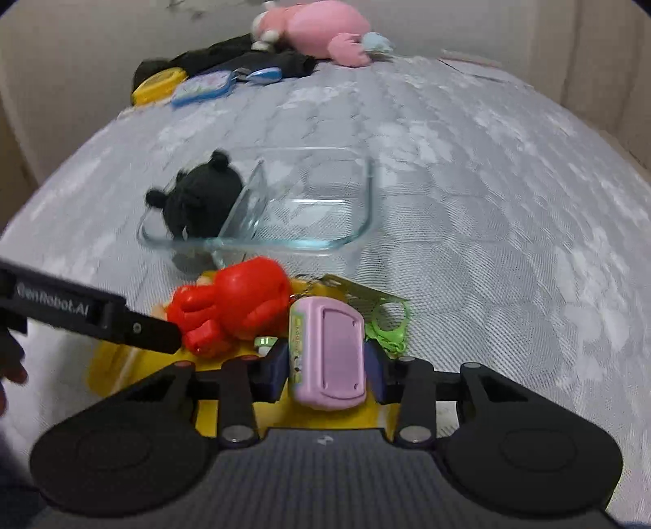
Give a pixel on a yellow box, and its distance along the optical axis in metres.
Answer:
(156,87), 0.620 metres

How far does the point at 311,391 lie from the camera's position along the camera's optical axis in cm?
12.0

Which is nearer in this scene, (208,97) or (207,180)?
(207,180)

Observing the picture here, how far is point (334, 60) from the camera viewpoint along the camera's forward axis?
31.68 inches

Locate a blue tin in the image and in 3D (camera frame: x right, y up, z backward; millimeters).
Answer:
(202, 87), at (-292, 441, -576)

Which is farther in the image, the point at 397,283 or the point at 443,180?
the point at 443,180

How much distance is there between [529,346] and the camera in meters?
0.187

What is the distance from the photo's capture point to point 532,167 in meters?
0.355

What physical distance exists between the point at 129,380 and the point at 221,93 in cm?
65.2

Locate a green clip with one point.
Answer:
[387,325]

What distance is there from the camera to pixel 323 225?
0.926 ft

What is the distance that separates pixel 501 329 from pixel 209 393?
0.205 m

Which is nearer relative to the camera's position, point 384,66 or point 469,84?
point 469,84

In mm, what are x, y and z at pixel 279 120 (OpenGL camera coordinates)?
(-78, 257, -460)

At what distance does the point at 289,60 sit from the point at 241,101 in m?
0.207

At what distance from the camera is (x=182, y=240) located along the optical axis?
20.0 cm

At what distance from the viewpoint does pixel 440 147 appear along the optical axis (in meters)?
0.381

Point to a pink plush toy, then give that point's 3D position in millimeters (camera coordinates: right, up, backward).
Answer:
(321, 29), at (-13, 740, -695)

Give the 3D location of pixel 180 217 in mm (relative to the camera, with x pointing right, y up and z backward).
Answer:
(-113, 43, -214)

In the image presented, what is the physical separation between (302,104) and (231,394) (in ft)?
1.841

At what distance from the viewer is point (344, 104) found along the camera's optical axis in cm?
50.0
